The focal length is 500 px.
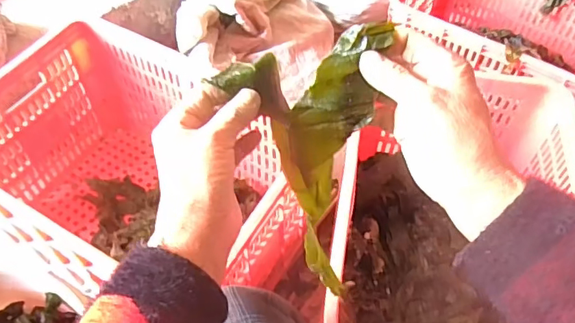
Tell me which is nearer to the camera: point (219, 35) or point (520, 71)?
point (520, 71)

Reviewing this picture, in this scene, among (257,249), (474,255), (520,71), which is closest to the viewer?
(474,255)

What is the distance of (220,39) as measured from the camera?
120.6 centimetres

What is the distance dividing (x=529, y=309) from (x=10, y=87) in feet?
2.69

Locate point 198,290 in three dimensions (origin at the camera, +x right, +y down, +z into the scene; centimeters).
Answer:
(-5.0, 7.3, 28.5)

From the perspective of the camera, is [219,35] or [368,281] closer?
[368,281]

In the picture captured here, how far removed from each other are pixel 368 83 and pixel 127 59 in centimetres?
68.9

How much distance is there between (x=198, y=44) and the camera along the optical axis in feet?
3.76

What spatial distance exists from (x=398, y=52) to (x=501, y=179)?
11.1cm

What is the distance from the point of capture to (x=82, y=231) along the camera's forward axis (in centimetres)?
95.4

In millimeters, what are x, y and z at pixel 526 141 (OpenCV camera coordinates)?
(445, -38, 932)

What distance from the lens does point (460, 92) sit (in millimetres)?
314

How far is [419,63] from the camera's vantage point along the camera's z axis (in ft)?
1.13

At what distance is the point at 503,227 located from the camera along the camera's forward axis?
0.30m

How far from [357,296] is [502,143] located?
0.44 m

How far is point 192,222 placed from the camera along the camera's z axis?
30.2 cm

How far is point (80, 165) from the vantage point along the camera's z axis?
104.0cm

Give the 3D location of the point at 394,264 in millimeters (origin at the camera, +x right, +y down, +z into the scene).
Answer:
(187, 180, 878)

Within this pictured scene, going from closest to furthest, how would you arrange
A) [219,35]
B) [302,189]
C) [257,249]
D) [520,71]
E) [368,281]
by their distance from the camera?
[302,189], [257,249], [368,281], [520,71], [219,35]

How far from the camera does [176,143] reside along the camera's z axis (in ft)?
1.10

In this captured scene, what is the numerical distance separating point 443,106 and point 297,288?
687mm

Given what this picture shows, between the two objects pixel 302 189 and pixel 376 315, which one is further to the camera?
pixel 376 315

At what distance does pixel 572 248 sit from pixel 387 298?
1.876ft
